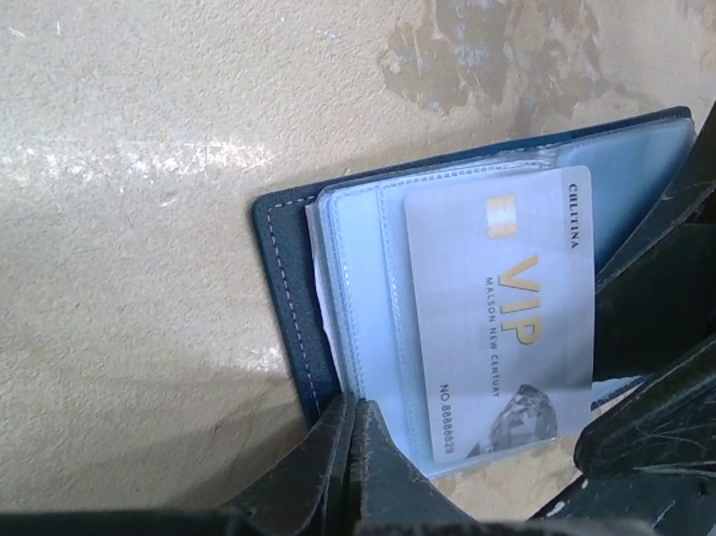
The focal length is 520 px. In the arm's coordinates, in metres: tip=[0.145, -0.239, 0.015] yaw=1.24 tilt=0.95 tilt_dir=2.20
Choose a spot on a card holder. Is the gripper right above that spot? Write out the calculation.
Card holder: pixel (282, 254)
Where the gripper would land: (342, 405)
Gap right in the picture ≈ -0.022 m
Gap up in the picture ≈ 0.044 m
Picture right, in the arm's axes = (cos(yaw), sin(yaw)) = (cos(1.24), sin(1.24)) = (0.325, 0.946)
Picture up, in the arm's axes = (-sin(yaw), cos(yaw)) = (-0.946, 0.325)
Move = gap right × picture right + gap up × picture up = -0.022 × (0.325, 0.946) + 0.044 × (-0.946, 0.325) = (-0.049, -0.007) m
Goal = tip + move = (0.145, -0.239) + (-0.049, -0.007) = (0.096, -0.246) m
Distance to move = √((-0.049)² + (-0.007)²) = 0.049 m
Lined up (within 0.02 m)? 0.049 ≥ 0.02, so no
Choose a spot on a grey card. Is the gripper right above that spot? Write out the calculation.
Grey card: pixel (502, 320)
Where the gripper would land: (342, 405)
Gap right in the picture ≈ 0.037 m
Gap up in the picture ≈ 0.025 m
Picture right, in the arm's axes = (cos(yaw), sin(yaw)) = (cos(1.24), sin(1.24)) = (0.325, 0.946)
Picture up, in the arm's axes = (-sin(yaw), cos(yaw)) = (-0.946, 0.325)
Move = gap right × picture right + gap up × picture up = 0.037 × (0.325, 0.946) + 0.025 × (-0.946, 0.325) = (-0.012, 0.043) m
Goal = tip + move = (0.145, -0.239) + (-0.012, 0.043) = (0.133, -0.196) m
Distance to move = √((-0.012)² + 0.043²) = 0.045 m
Lined up (within 0.02 m)? 0.045 ≥ 0.02, so no
